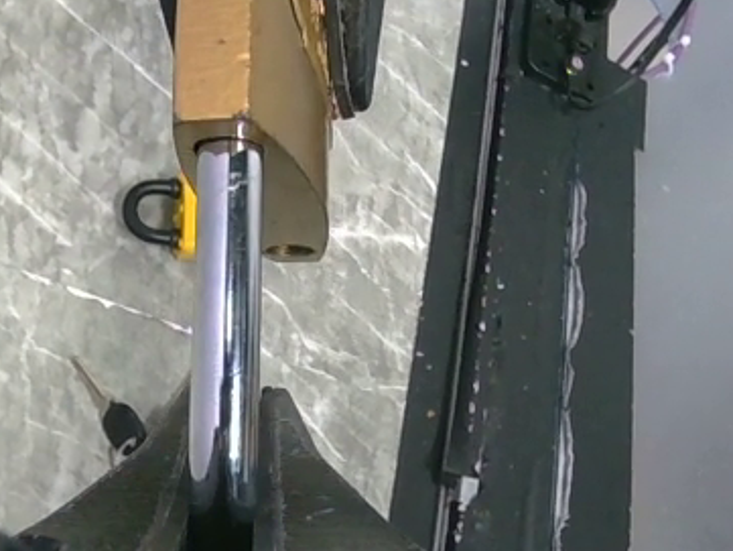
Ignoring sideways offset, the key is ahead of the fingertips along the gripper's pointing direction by eleven centimetres.
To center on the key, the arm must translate left.
